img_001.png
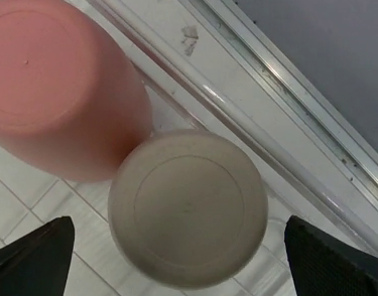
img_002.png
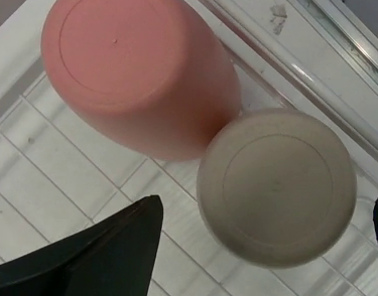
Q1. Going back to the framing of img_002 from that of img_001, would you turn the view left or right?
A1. left

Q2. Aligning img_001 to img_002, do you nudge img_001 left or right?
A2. right

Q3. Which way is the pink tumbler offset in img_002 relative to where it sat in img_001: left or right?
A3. right

